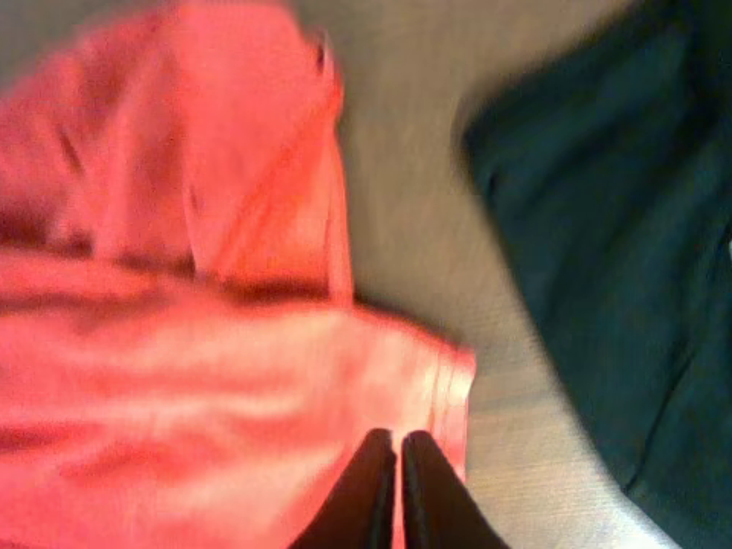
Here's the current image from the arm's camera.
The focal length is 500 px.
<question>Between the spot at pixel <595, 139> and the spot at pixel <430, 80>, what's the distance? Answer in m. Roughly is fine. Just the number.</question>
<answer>0.07</answer>
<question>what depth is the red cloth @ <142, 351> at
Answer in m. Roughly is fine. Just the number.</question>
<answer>0.23</answer>
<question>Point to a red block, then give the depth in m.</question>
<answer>Not in view</answer>
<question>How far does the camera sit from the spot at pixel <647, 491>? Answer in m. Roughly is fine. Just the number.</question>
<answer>0.19</answer>
